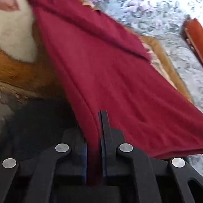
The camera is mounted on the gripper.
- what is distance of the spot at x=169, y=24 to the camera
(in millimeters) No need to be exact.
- about 759 mm
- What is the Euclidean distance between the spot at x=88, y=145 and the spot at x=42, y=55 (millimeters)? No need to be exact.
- about 200 mm
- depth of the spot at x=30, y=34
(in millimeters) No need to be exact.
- about 243 mm
